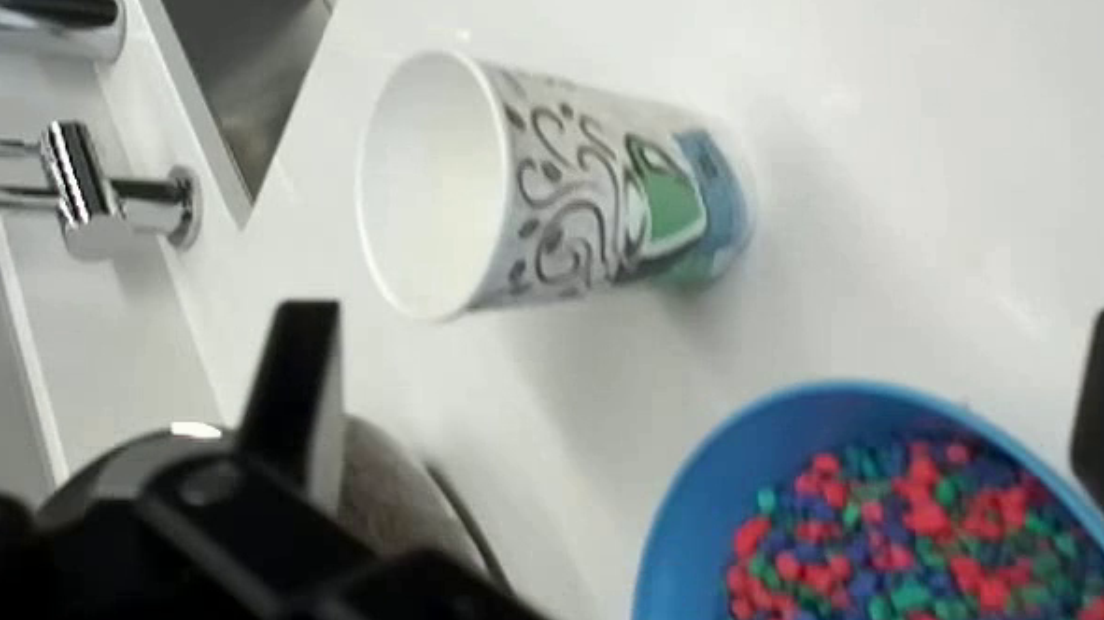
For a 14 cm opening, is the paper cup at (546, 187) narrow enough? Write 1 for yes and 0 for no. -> 1
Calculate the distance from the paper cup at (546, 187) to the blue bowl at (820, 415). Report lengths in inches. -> 4.0 in
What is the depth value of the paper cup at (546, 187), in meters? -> 0.401 m
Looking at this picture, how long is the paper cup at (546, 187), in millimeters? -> 122 mm
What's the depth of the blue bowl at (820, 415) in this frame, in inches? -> 14.4 in
